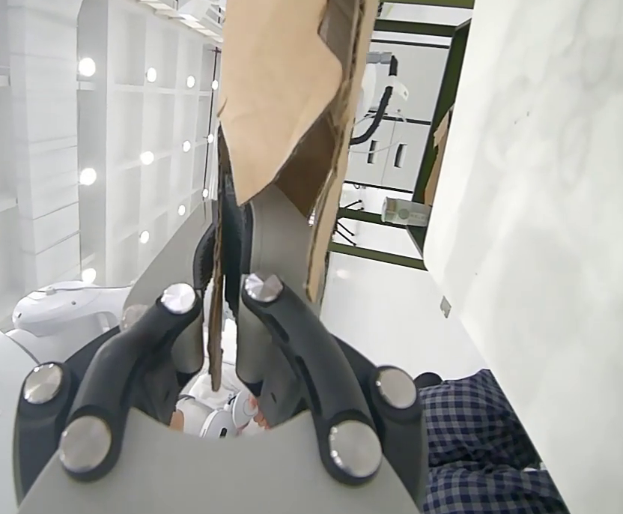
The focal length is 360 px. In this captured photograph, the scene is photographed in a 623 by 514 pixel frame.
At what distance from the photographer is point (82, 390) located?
0.063 metres

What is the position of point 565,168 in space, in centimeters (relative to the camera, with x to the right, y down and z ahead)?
(20.6, -7.2, 31.7)

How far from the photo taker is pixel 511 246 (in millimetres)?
394

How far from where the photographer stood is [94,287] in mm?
487

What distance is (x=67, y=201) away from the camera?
3.998 m

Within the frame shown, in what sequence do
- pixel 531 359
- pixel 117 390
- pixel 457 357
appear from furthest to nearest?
pixel 457 357
pixel 531 359
pixel 117 390

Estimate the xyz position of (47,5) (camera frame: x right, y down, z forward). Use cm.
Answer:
(-281.6, -268.9, 297.8)

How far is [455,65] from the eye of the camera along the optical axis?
1084mm

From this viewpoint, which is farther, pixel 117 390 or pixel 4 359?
pixel 4 359

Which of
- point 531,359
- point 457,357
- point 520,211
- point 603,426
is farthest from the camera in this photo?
point 457,357

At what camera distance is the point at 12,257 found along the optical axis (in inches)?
149.62

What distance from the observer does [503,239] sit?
41.0cm

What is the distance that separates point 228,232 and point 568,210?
1.005ft

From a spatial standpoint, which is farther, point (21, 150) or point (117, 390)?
point (21, 150)

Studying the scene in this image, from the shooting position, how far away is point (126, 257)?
548.7 centimetres

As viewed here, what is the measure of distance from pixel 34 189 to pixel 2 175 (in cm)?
39.7

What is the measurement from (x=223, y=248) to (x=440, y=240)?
524 millimetres

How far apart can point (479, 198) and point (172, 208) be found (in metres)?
6.567

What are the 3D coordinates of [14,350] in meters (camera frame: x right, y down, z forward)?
(-0.300, 0.101, 0.325)

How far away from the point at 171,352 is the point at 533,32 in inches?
17.77

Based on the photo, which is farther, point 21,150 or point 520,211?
point 21,150

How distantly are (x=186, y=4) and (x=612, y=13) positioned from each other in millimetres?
5994

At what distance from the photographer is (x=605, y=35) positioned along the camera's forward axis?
0.877 ft
